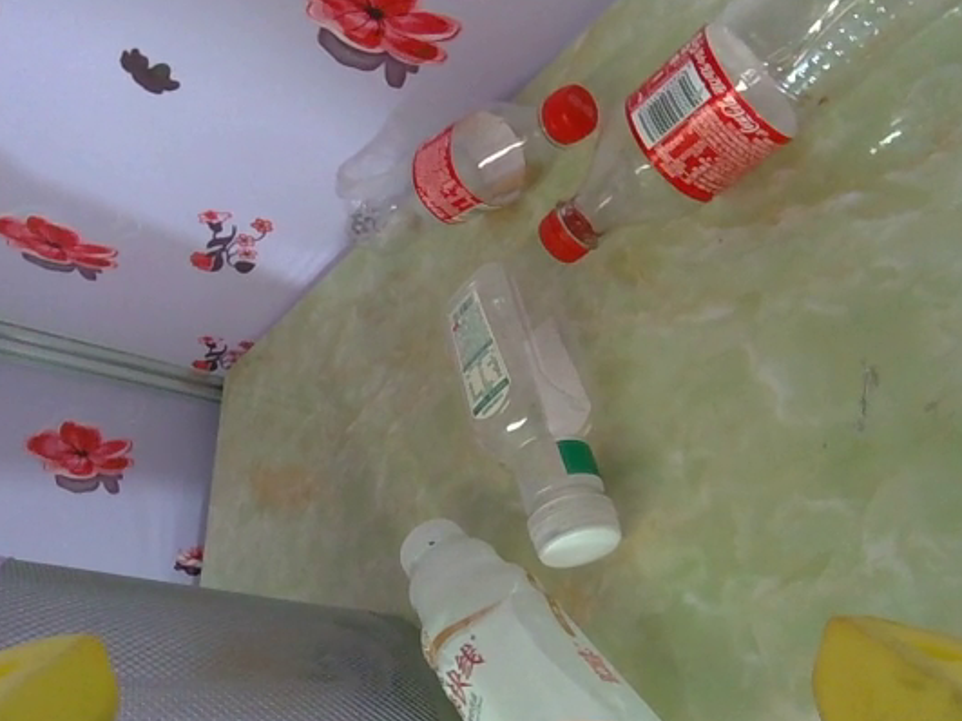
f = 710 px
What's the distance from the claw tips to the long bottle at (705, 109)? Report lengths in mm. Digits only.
267

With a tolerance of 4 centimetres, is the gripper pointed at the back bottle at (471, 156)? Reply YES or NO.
YES

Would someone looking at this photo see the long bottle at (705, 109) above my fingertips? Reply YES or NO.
YES

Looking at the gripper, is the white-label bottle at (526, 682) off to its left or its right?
right

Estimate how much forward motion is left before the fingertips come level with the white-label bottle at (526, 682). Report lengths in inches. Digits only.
5.6

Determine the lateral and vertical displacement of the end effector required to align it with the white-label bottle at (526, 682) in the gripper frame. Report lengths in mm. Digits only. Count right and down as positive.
[30, 160]

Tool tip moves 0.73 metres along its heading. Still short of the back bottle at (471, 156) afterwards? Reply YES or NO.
NO

